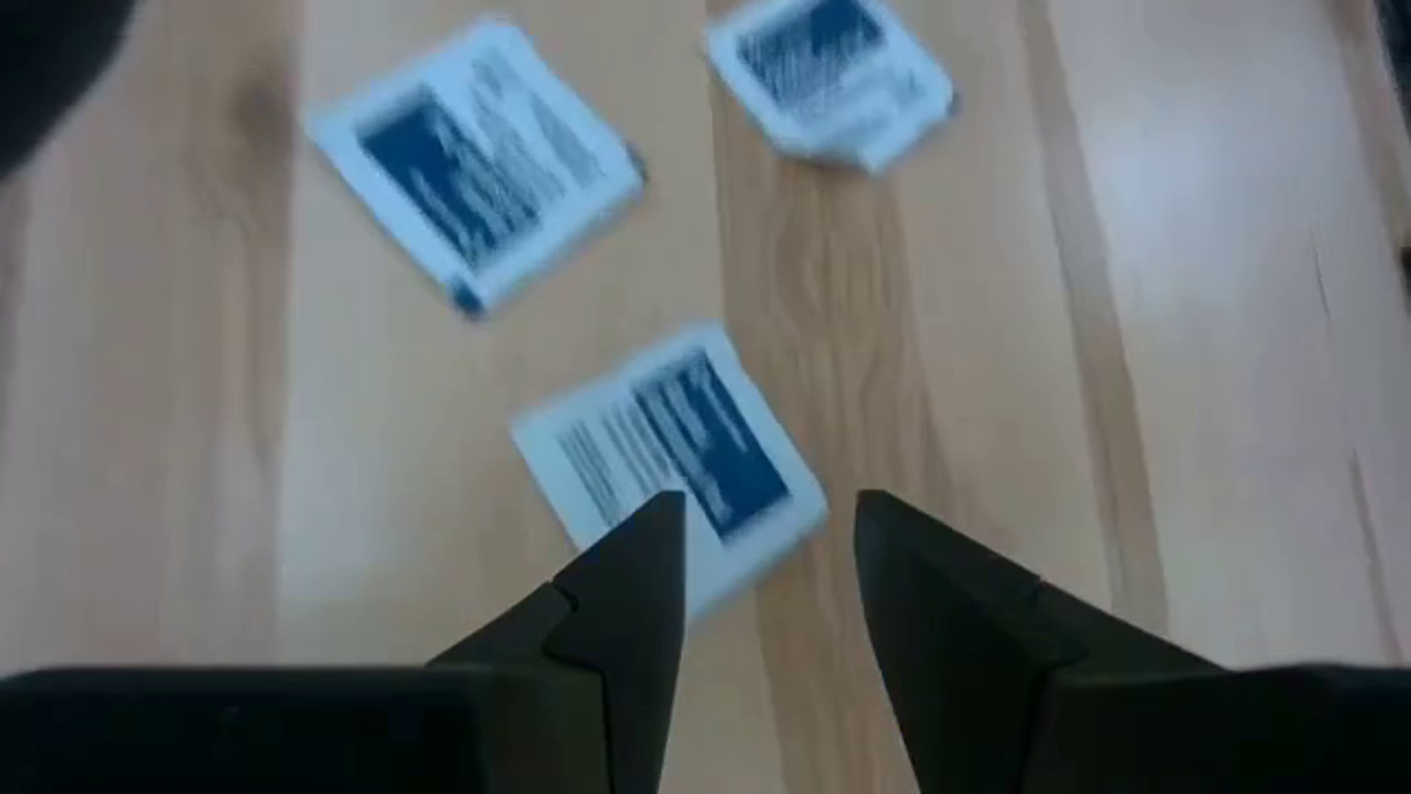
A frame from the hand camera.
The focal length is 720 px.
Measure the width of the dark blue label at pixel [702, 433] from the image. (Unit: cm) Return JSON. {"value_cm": 1.7}
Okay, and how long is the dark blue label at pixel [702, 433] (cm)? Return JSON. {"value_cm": 3.6}
